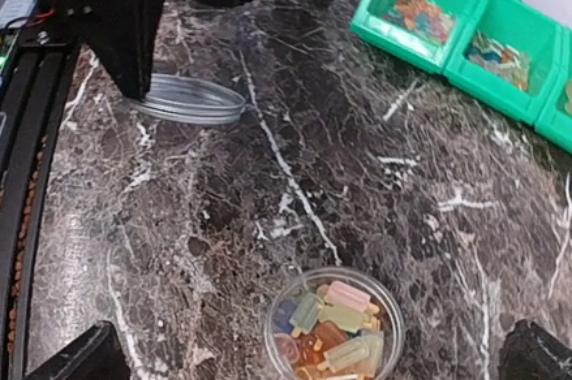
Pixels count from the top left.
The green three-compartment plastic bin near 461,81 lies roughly 0.431 m from the fingertips.
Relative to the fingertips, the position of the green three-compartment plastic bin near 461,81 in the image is higher.
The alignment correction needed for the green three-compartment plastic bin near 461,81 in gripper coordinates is 0.165 m to the right and 0.072 m down.
